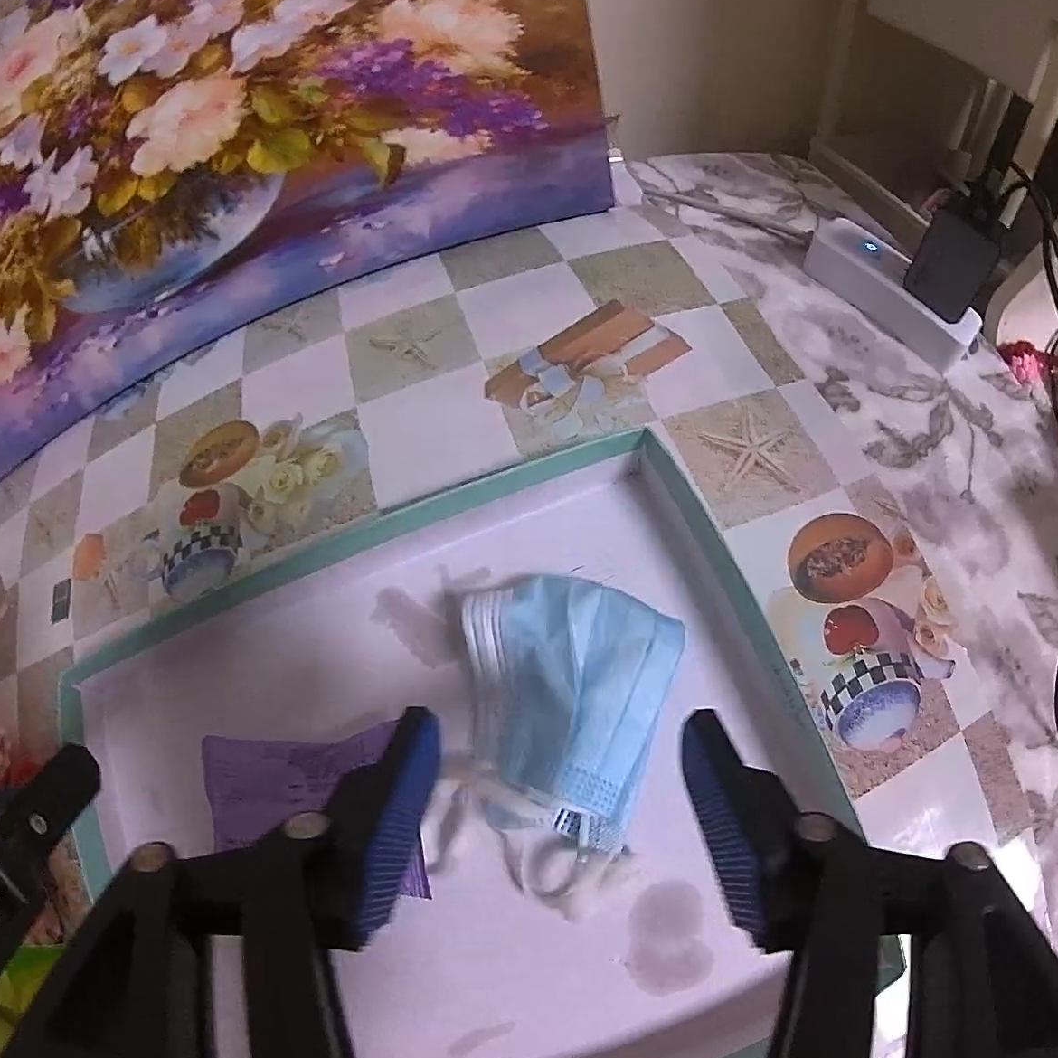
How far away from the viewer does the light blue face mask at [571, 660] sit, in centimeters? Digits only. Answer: 18.2
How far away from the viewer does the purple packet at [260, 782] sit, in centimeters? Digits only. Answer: 17.7
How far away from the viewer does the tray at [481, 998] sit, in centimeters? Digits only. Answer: 15.8
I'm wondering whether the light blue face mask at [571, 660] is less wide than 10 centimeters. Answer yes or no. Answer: Yes
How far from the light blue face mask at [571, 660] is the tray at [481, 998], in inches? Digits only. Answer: 5.2
